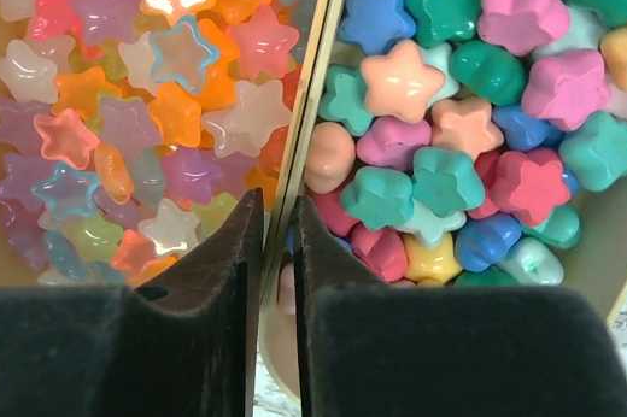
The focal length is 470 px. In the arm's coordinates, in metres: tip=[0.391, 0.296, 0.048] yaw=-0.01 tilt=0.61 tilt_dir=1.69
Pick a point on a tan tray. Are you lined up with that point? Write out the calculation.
Tan tray: at (623, 218)
Where the gripper would land if lowered vertically: (283, 206)
Gap right in the picture ≈ 0.103 m
Gap up in the picture ≈ -0.002 m
Picture right, in the arm's axes = (cos(yaw), sin(yaw)) = (cos(-0.01), sin(-0.01)) = (1.000, -0.010)
Picture up, in the arm's axes = (-sin(yaw), cos(yaw)) = (0.010, 1.000)
Move = gap right × picture right + gap up × picture up = 0.103 × (1.000, -0.010) + (-0.002) × (0.010, 1.000) = (0.103, -0.003) m
Goal = tip + move = (0.391, 0.296) + (0.103, -0.003) = (0.494, 0.293) m
Length of the move = √(0.103² + (-0.003)²) = 0.103 m
Lined up (within 0.02 m)? 0.103 ≥ 0.02, so no
